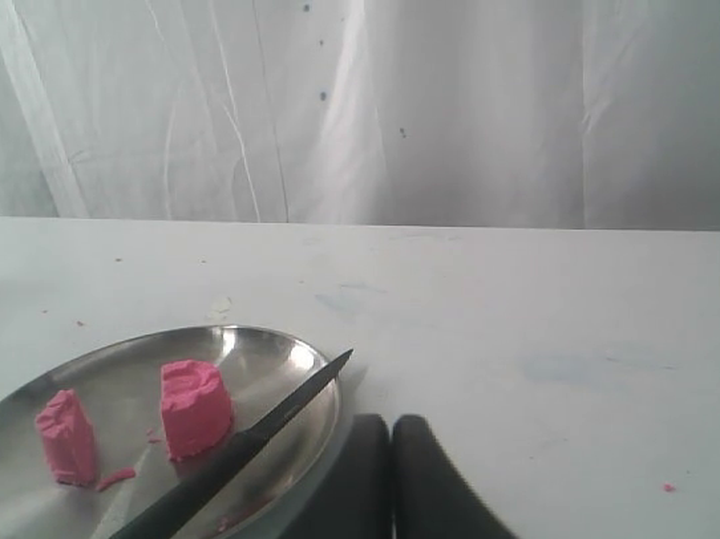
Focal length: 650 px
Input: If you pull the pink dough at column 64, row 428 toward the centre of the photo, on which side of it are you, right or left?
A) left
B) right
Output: B) right
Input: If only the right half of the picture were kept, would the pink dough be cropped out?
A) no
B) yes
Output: B) yes
